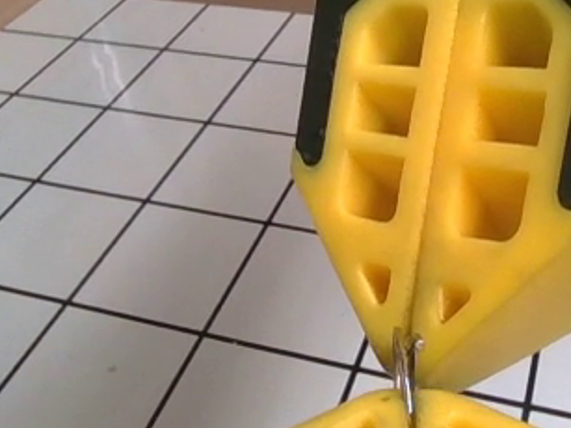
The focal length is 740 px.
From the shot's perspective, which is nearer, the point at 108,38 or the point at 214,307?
the point at 214,307

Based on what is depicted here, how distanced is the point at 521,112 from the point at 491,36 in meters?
0.013

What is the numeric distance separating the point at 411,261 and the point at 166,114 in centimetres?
56.9

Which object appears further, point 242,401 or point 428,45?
point 242,401

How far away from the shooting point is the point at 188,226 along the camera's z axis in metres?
0.548

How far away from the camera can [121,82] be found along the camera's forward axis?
705mm

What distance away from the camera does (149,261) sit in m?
0.529

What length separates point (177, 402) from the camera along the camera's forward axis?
44.2cm

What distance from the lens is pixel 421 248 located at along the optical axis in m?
0.108

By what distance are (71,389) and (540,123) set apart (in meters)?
0.409

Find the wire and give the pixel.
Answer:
(406, 384)

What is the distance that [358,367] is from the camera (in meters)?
0.438

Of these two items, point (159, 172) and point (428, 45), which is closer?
point (428, 45)

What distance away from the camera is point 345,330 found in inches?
18.04

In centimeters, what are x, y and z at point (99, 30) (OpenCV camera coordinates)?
(-19.0, -19.1, 78.6)

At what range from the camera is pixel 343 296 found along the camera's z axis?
18.77 inches

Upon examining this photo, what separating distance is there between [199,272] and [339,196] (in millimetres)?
405

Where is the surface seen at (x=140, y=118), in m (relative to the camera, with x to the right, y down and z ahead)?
(-0.123, -0.084, 0.657)
